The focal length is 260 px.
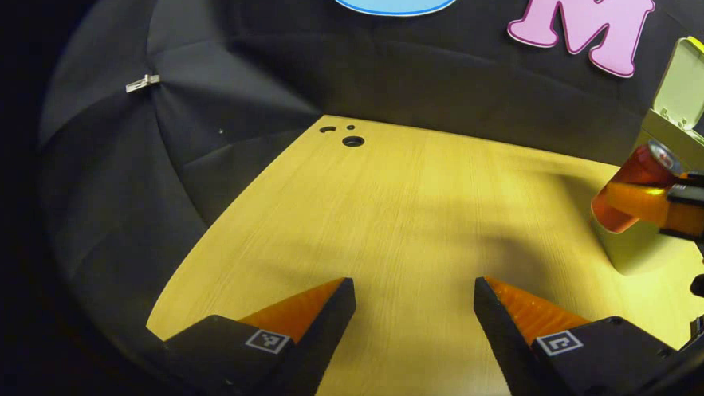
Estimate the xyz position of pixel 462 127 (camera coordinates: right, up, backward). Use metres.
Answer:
(0.269, 0.200, -0.568)

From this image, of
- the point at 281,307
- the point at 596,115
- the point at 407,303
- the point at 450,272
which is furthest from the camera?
the point at 596,115

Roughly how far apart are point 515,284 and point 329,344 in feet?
0.983

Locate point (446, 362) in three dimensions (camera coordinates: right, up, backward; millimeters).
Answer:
(88, -216, -219)

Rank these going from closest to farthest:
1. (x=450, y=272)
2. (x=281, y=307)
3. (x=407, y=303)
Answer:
(x=281, y=307) < (x=407, y=303) < (x=450, y=272)

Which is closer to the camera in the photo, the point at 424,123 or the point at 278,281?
the point at 278,281

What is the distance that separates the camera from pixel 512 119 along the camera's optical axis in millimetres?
503

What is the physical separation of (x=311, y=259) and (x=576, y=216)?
50.7cm

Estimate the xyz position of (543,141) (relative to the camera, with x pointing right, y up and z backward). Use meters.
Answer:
(0.494, 0.161, -0.515)

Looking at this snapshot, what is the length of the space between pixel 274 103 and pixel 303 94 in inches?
3.28

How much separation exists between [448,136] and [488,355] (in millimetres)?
595

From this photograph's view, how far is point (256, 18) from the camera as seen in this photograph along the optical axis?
0.438 m

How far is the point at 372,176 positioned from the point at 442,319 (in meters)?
0.325

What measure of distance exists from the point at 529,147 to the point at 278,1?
0.772 m

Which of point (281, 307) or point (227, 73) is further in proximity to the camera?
point (227, 73)

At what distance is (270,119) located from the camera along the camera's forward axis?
0.649 metres

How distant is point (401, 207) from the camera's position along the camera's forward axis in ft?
1.406

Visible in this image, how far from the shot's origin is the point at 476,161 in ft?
1.762

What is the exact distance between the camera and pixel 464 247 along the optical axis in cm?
35.3

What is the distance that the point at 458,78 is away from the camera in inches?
18.39

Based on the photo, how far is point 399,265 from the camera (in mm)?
336

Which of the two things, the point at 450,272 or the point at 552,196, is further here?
the point at 552,196

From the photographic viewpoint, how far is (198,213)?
0.682m
